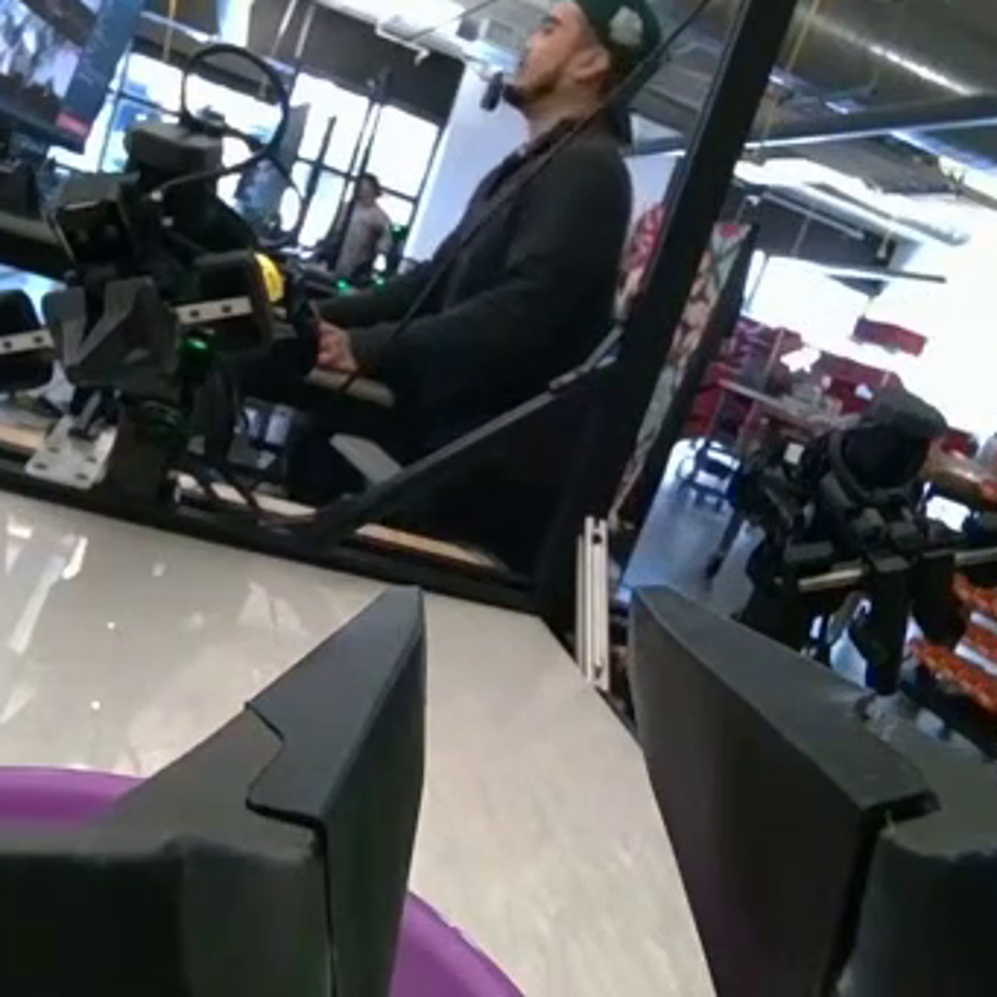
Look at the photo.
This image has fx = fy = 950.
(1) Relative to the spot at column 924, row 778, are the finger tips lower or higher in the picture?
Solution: In the picture, the finger tips appear higher than the spot at column 924, row 778.
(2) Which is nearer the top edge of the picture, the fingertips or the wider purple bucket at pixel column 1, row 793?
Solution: The fingertips are closer to the top edge than the wider purple bucket at pixel column 1, row 793.
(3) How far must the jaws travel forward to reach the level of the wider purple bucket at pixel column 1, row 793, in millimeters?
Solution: 33 mm from the fingertips.
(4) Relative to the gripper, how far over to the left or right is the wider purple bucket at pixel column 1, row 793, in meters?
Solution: Looks like 0.083 m left.
